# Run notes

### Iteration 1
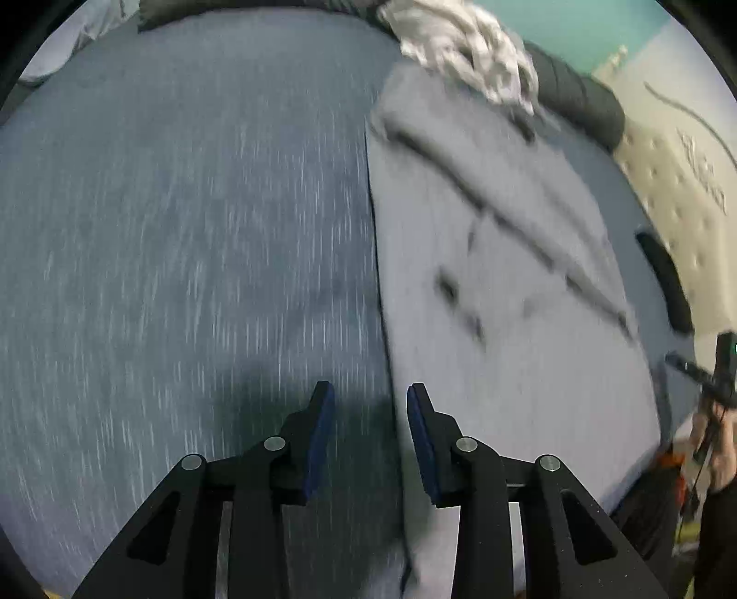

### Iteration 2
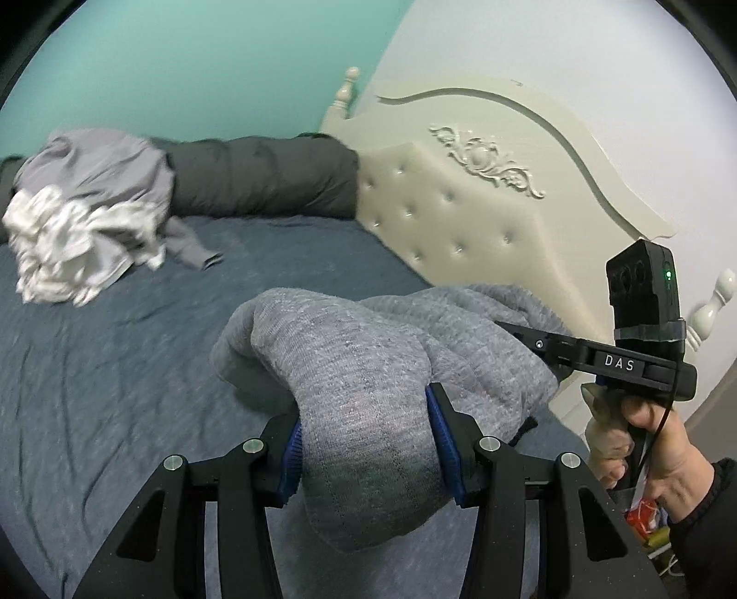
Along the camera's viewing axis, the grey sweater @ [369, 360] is 11.0 cm out.
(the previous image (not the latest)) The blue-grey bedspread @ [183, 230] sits 15.6 cm from the camera.
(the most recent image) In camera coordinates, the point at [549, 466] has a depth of 6.7 cm.
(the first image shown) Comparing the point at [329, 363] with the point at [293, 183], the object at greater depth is the point at [293, 183].
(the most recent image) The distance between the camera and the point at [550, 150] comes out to 44.5 cm.
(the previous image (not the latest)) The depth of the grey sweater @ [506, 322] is 22.0 cm.
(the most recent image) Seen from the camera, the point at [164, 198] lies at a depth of 47.9 cm.
